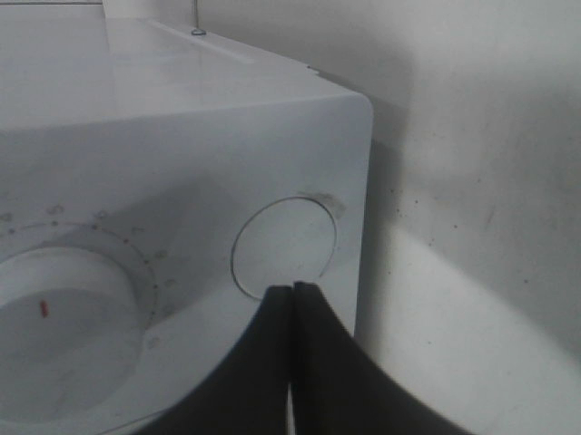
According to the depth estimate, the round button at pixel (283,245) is 138 mm from the camera.
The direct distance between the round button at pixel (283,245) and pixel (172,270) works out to 34 mm.
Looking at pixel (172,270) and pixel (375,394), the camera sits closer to pixel (375,394).
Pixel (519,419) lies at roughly 123 mm from the camera.
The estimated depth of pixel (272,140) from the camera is 124 mm.
